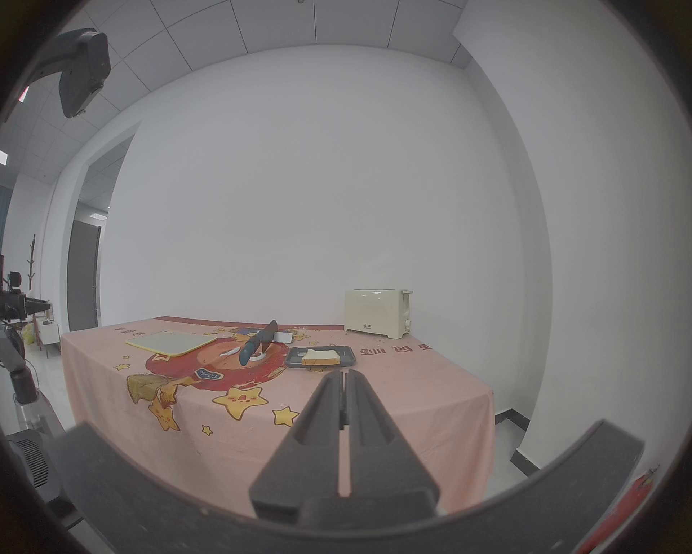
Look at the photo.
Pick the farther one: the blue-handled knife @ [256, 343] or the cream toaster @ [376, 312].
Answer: cream toaster
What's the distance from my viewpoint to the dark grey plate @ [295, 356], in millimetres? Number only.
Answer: 421
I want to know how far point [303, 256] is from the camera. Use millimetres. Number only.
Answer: 821
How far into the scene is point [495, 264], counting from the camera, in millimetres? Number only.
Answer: 870
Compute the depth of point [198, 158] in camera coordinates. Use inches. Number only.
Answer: 32.1
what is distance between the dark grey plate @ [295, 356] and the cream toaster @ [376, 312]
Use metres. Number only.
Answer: 0.317
